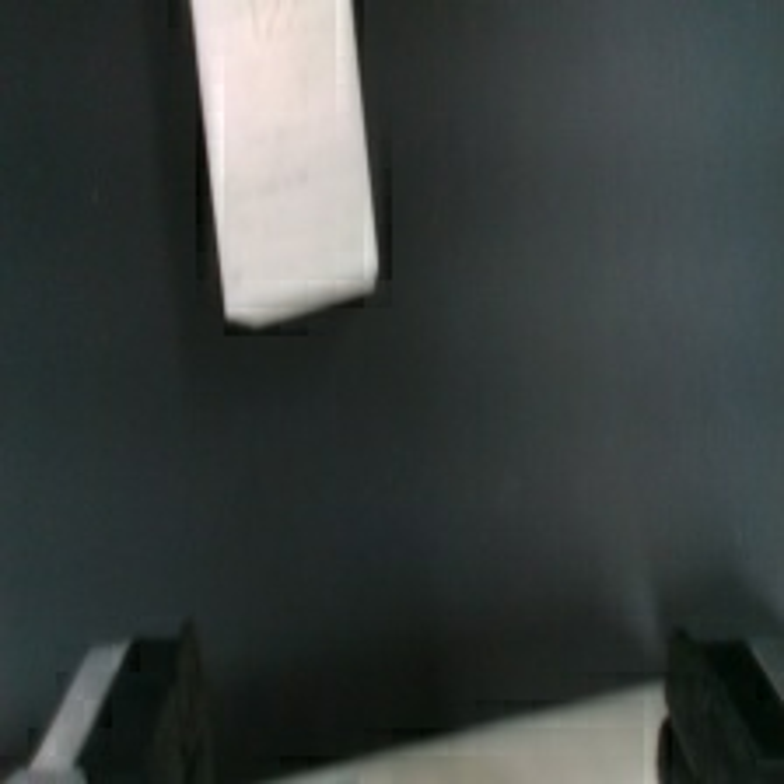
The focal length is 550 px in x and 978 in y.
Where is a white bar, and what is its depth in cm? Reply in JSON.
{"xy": [281, 96], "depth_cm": 10.9}
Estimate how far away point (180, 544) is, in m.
0.138
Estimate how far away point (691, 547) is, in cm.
14.7
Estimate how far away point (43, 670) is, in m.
0.136
